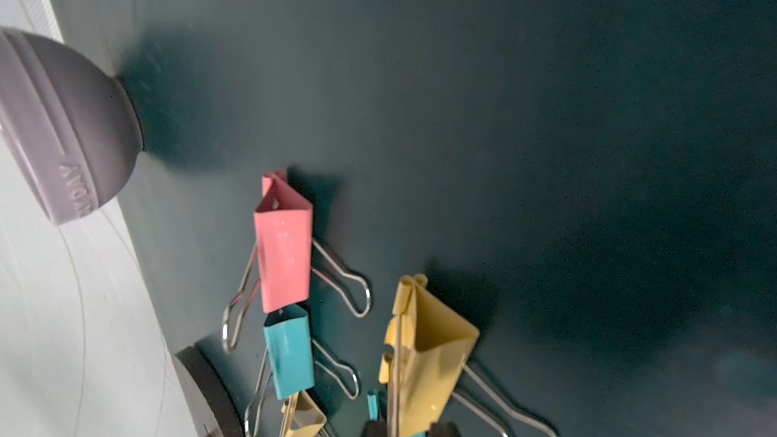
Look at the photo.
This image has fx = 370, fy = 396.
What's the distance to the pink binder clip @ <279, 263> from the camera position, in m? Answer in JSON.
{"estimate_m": 0.151}
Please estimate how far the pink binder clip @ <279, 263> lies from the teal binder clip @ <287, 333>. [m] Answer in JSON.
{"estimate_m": 0.044}
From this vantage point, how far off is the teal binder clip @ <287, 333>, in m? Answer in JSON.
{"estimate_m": 0.178}
